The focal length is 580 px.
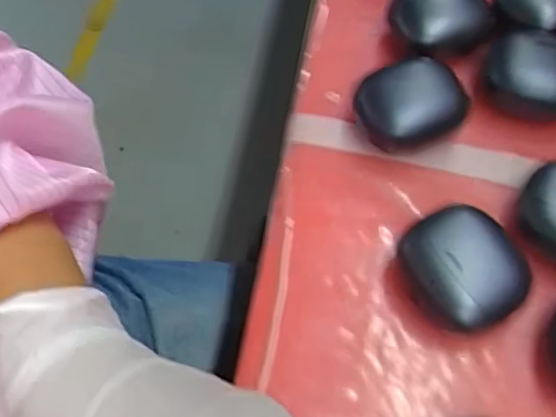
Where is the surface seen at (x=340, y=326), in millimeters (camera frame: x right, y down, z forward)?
(28, 54, 266)

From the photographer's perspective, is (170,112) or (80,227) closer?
(80,227)

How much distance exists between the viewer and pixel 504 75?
11.95 inches

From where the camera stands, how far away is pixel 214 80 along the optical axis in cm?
178.7

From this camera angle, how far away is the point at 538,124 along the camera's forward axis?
317 mm

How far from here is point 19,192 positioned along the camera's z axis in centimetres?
21.3

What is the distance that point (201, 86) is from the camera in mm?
1771

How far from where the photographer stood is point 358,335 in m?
0.27

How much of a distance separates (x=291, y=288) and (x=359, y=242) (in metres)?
0.04

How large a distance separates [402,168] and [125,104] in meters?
1.71

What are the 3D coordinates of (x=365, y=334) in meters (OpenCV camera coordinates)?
(0.040, 0.057, 0.265)

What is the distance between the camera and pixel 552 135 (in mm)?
316

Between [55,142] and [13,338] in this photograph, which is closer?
[13,338]

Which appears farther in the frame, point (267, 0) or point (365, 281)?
point (267, 0)

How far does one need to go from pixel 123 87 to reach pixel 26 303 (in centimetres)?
185.7

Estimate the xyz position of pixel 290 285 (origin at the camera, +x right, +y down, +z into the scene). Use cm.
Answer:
(0.6, 3.7, 27.7)

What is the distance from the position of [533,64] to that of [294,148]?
0.432 ft

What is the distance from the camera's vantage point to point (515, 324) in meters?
0.26

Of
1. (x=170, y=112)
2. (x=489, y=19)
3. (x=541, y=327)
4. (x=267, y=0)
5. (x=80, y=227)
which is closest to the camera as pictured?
(x=541, y=327)

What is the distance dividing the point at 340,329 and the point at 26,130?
161 millimetres

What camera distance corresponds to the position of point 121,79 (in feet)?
6.39

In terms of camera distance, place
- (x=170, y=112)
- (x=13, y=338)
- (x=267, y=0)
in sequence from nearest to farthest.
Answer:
(x=13, y=338) < (x=267, y=0) < (x=170, y=112)

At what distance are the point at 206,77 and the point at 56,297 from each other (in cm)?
169.3
